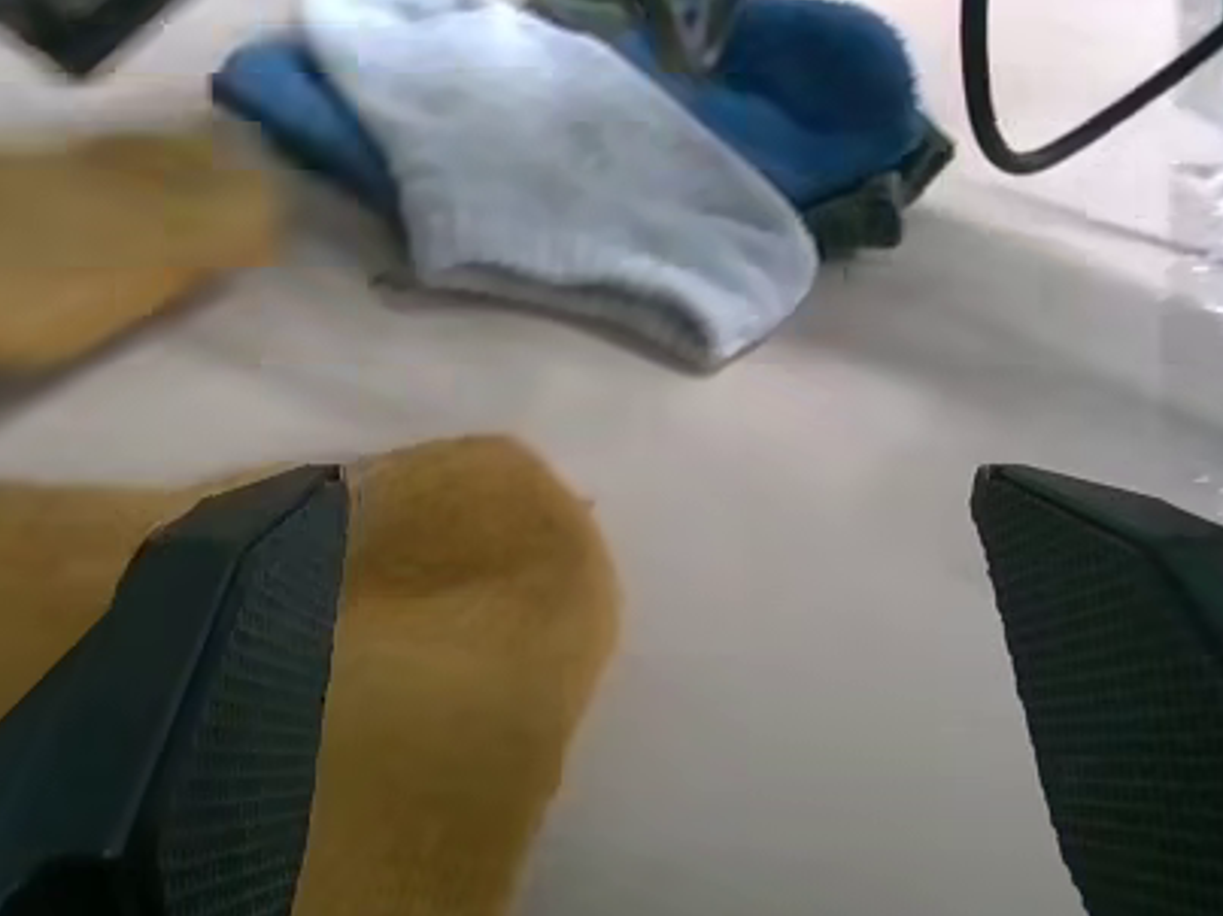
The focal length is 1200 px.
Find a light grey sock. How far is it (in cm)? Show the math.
Location: (562, 186)
Opposite edges: (354, 108), (812, 249)
Size in the image = sqrt((812 - 354)**2 + (249 - 108)**2) = 479 px
True size ~ 10.4 cm
Depth = focal length * true size / size in the image = 1200 * 10.4 / 479 = 26.1 cm
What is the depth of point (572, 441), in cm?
21.0
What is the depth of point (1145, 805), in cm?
7.6
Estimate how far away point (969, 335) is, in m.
0.258
